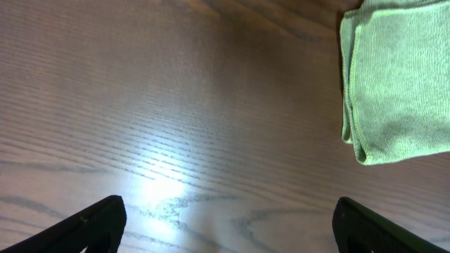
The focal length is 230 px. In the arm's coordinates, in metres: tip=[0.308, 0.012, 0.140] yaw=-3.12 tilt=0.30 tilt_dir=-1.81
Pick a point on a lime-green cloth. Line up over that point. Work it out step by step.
Lime-green cloth: at (396, 31)
Spot straight below the gripper: (214, 135)
Gap right in the image ≈ 0.180 m
Gap up in the image ≈ 0.108 m
Image right, in the arm's axes = (cos(yaw), sin(yaw)) = (cos(-3.12), sin(-3.12)) = (-1.000, -0.022)
Image up, in the arm's axes = (-sin(yaw), cos(yaw)) = (0.022, -1.000)
Move = gap right × image right + gap up × image up = 0.180 × (-1.000, -0.022) + 0.108 × (0.022, -1.000) = (-0.178, -0.112) m
New position = tip + move = (0.308, 0.012) + (-0.178, -0.112) = (0.130, -0.100) m
Distance to move = √((-0.178)² + (-0.112)²) = 0.210 m
Lined up to begin with (within 0.02 m)? 0.210 ≥ 0.02, so no
